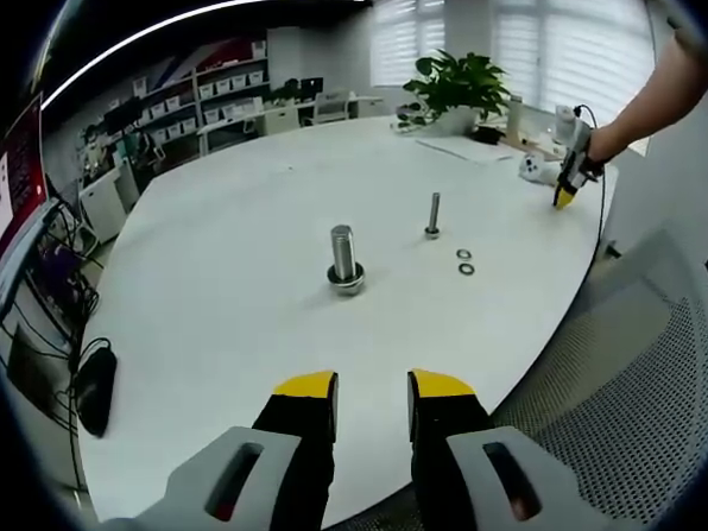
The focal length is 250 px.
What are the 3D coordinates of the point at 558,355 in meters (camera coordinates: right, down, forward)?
(0.195, 0.089, 0.171)

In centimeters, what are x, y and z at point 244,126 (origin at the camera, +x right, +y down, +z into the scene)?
(-217.0, -266.6, 400.7)

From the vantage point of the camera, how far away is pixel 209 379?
0.186 m

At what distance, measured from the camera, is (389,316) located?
23.3cm

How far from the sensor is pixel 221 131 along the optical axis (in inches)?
159.04

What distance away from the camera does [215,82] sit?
140.93 inches

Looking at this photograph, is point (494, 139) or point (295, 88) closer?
point (494, 139)

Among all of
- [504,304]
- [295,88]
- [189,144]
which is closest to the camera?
[504,304]

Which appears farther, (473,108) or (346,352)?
(473,108)

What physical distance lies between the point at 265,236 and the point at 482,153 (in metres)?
0.664

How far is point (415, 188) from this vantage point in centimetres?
44.2

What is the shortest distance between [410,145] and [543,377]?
702 millimetres

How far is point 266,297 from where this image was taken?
260mm

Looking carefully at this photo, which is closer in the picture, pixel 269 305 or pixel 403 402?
pixel 403 402

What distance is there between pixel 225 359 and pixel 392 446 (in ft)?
0.538

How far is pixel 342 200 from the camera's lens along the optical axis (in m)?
0.416

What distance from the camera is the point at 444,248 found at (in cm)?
30.3

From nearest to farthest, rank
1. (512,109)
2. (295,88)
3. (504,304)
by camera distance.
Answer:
(504,304), (512,109), (295,88)

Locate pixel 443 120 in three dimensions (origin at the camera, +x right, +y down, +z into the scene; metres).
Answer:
(0.327, -0.540, 0.782)

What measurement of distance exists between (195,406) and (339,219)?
30.7 cm

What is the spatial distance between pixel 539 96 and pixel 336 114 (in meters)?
2.406

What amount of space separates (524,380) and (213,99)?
5932 mm

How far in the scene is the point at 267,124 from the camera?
8.470 feet
